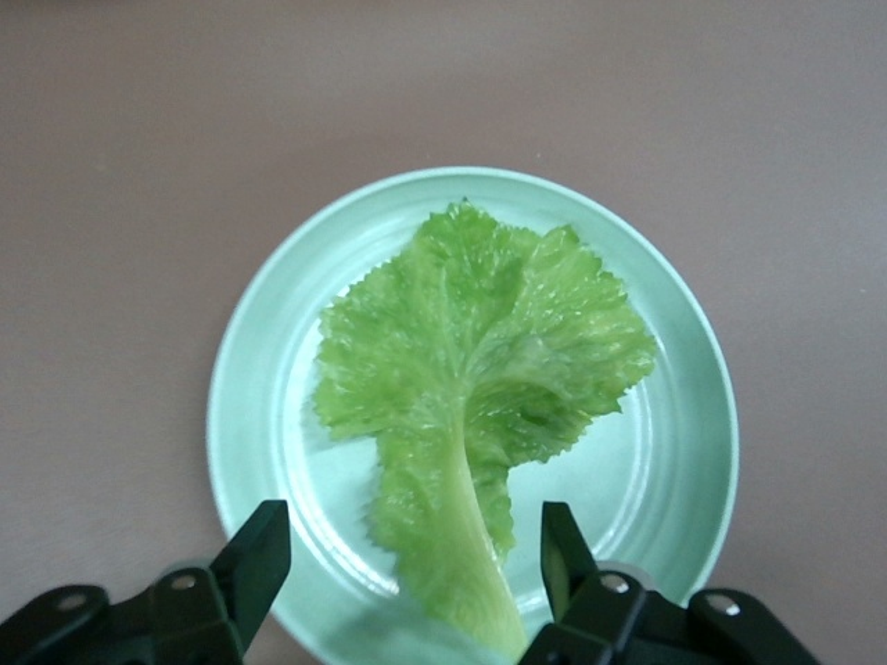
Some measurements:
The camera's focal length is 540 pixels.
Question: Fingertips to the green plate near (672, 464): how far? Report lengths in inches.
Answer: 4.6 in

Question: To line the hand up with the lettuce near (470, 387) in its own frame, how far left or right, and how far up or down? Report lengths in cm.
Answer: right by 1.9 cm, up by 4.1 cm

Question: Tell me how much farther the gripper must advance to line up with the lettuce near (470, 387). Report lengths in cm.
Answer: 4.1 cm

